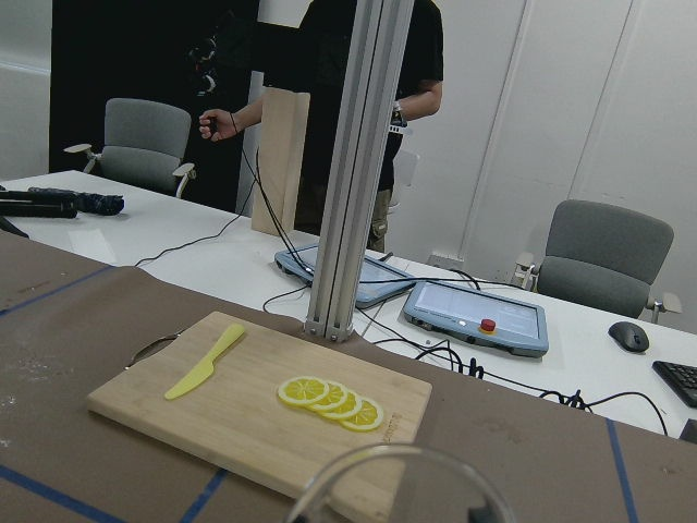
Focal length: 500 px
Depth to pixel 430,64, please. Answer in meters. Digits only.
1.597

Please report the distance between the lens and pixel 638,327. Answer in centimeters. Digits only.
116.1

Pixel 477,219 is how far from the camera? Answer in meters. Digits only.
2.565

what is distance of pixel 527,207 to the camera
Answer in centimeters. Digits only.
248.0

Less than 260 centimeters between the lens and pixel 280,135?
yes

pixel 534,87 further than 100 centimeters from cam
yes

